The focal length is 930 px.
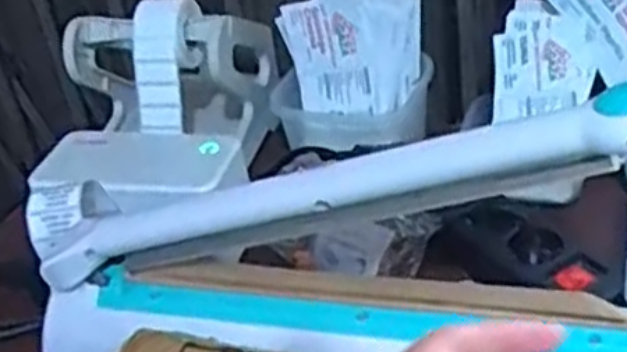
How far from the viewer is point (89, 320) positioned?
59.1cm

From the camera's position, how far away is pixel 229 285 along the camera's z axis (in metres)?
0.568

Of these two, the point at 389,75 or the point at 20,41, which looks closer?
the point at 389,75

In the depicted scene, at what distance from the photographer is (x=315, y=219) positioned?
20.25 inches

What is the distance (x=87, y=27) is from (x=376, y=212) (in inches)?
15.27

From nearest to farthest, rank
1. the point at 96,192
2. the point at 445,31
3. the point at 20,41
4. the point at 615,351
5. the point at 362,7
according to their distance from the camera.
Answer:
1. the point at 615,351
2. the point at 96,192
3. the point at 362,7
4. the point at 445,31
5. the point at 20,41

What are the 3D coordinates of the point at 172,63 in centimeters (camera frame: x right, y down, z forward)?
(-11.2, -9.0, 75.2)

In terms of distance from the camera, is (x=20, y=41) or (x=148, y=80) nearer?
(x=148, y=80)

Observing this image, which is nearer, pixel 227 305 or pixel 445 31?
pixel 227 305

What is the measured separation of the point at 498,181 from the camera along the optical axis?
1.533 feet

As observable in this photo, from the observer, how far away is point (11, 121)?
1241mm

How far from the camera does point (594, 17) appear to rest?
0.745 m

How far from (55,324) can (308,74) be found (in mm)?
291

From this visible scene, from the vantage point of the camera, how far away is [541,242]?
633 mm

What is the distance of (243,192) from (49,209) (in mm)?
158

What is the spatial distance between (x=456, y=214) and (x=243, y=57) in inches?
11.47

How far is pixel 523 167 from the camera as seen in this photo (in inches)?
17.60

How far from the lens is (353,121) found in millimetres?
768

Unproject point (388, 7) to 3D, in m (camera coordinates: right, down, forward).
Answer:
(0.059, -0.133, 0.735)

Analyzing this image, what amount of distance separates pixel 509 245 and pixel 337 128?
193mm

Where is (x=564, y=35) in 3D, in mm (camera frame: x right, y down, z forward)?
(208, -117, 759)

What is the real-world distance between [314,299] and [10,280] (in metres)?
0.292

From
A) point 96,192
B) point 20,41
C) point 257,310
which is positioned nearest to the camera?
point 257,310
